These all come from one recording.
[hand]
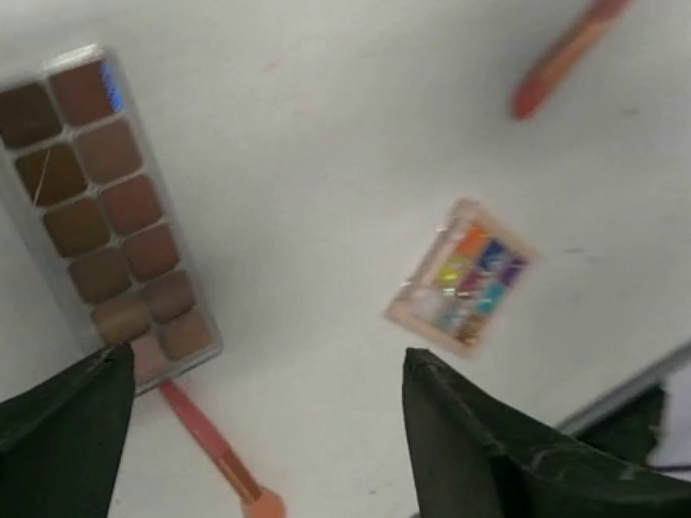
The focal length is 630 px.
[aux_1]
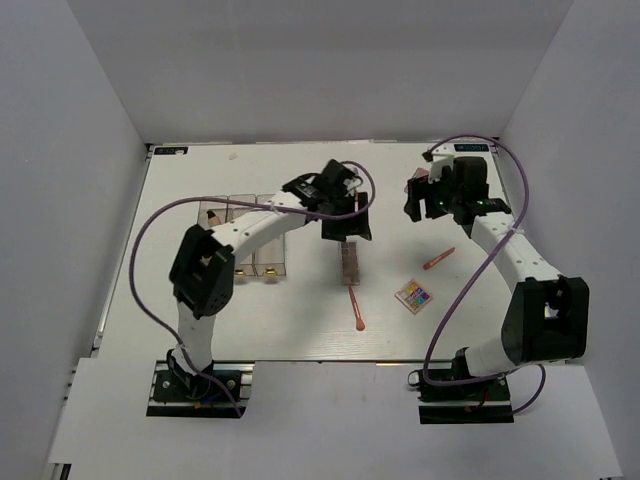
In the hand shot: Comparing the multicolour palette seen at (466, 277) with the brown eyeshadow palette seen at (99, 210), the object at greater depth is the multicolour palette.
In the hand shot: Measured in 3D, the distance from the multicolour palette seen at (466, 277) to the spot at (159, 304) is sixteen centimetres.
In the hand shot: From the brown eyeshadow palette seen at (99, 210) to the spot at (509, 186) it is twenty-one centimetres.
